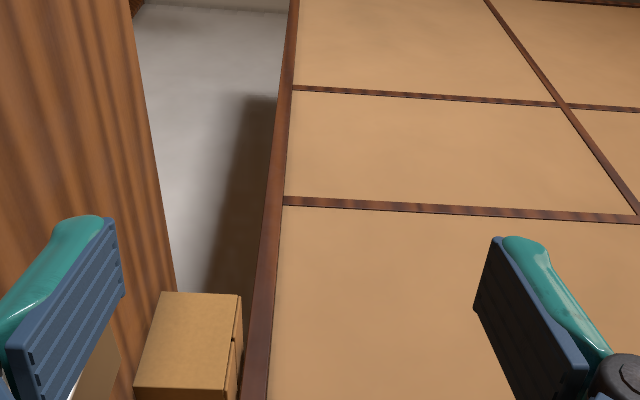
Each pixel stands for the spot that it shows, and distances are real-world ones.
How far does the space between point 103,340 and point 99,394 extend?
0.075 feet

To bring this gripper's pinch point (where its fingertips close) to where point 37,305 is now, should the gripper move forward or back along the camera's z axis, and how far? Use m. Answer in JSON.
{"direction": "back", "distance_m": 0.038}

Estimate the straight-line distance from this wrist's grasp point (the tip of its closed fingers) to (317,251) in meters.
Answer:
0.637

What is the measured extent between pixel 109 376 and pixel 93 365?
0.023m

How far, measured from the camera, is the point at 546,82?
50.05 inches

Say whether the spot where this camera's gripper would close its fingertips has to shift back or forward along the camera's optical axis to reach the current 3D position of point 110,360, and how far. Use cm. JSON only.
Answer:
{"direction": "forward", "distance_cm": 9.1}

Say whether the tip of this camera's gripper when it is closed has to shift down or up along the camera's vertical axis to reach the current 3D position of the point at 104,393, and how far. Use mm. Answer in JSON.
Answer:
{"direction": "down", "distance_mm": 68}

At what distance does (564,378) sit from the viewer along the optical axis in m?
0.096

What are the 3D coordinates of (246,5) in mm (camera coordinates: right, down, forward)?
(-417, -1105, 2854)

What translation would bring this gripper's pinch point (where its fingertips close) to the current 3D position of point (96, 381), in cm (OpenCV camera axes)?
(-9.0, 5.9, 7.6)

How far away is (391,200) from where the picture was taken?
876mm

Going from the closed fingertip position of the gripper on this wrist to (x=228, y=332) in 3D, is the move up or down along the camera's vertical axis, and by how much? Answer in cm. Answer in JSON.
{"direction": "down", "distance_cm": 12.8}

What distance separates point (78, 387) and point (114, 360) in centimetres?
3.9

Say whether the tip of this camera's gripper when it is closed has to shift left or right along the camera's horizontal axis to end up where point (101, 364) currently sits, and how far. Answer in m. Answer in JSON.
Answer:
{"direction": "left", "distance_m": 0.090}

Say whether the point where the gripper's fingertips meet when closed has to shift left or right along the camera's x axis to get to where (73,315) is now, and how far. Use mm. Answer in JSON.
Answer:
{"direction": "left", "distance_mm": 48}

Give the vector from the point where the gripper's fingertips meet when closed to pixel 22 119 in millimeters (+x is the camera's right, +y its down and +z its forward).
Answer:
(-158, -61, 139)

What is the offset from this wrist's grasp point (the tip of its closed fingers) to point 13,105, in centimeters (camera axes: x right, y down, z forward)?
(-15.8, -6.7, 13.0)

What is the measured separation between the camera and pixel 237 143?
6.134ft

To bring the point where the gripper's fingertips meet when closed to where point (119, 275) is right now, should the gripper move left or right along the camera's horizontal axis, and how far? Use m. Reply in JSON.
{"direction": "left", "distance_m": 0.048}

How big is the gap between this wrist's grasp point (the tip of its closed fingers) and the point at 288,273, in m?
0.605
